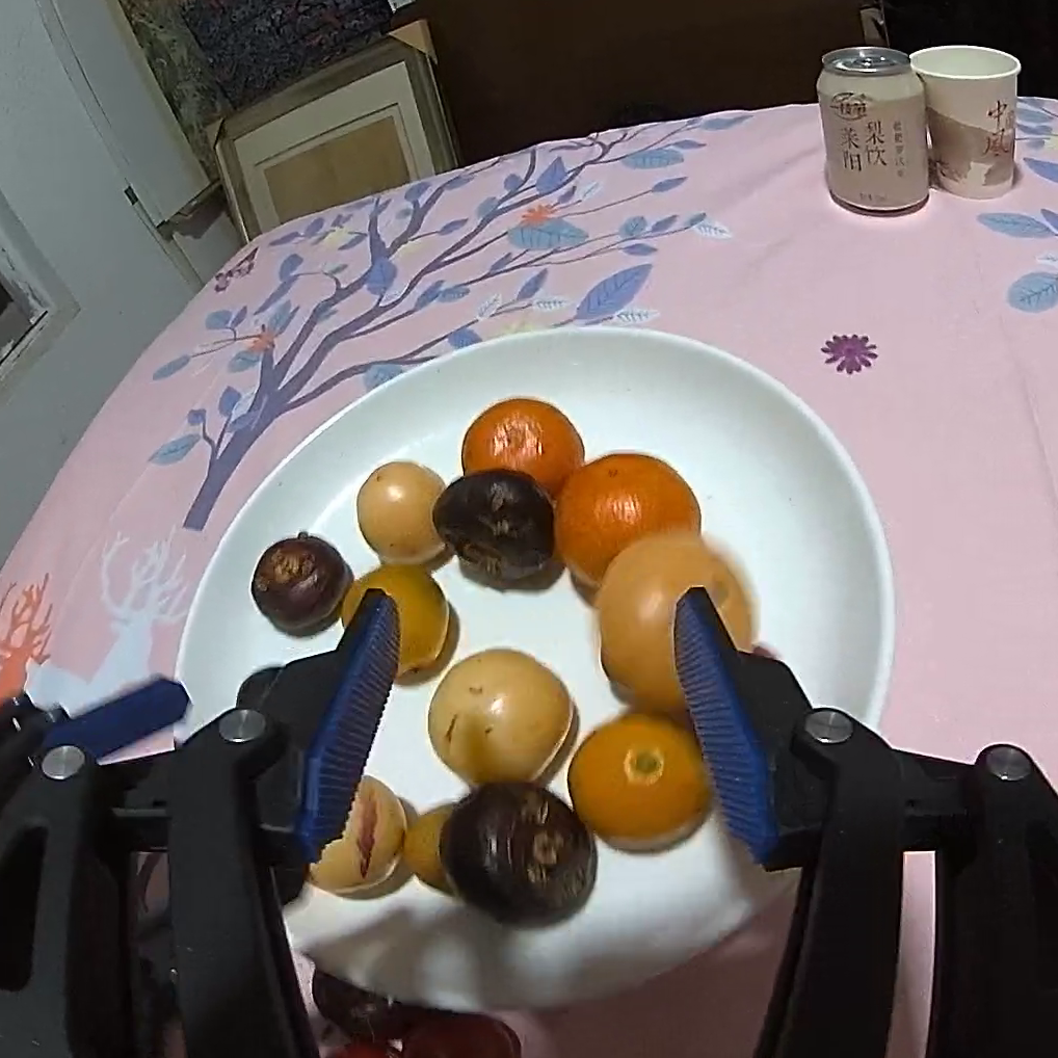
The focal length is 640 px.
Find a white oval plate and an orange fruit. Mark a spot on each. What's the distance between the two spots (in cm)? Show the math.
White oval plate: pixel (781, 490), depth ≈ 20.7 cm
Orange fruit: pixel (618, 500), depth ≈ 19.1 cm
Offset in the image plane ≈ 5.8 cm
Depth offset = 20.7 - 19.1 = 1.6 cm
Straight-line distance = √(offset in the image plane² + depth offset²) = √(5.8² + 1.6²) = 6.0 cm
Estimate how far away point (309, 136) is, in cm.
125.7
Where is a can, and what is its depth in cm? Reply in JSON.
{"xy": [873, 110], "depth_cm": 27.7}
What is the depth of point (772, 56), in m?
0.955
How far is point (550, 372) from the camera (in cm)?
27.8
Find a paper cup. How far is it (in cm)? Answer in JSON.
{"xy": [964, 82], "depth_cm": 25.1}
